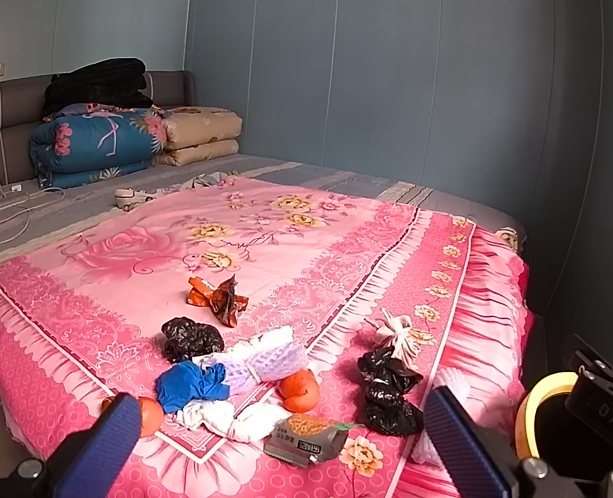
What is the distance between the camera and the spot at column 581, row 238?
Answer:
The spot at column 581, row 238 sits about 1.32 m away.
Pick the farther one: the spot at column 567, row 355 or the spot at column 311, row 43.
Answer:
The spot at column 311, row 43 lies farther out.
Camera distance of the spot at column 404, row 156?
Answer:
About 1.85 m.
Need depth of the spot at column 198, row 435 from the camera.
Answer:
About 0.33 m.
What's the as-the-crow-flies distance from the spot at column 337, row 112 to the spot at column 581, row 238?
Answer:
The distance is about 1.48 m.
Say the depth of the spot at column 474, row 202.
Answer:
1.69 m or so.
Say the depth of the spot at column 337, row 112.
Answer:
1.97 m or so.
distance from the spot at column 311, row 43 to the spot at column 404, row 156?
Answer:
0.90 m or so.
